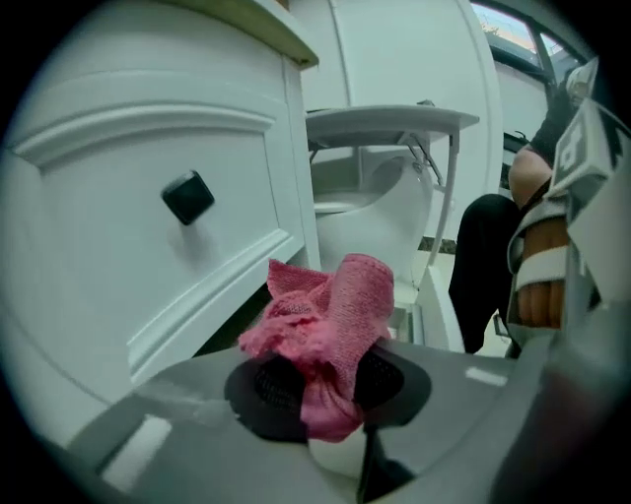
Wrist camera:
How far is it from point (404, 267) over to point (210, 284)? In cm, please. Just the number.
74.0
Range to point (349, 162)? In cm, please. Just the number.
91.2
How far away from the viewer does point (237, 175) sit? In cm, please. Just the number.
11.8
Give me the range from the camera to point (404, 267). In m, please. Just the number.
0.651
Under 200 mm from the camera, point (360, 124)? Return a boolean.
False
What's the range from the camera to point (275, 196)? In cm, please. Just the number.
17.1
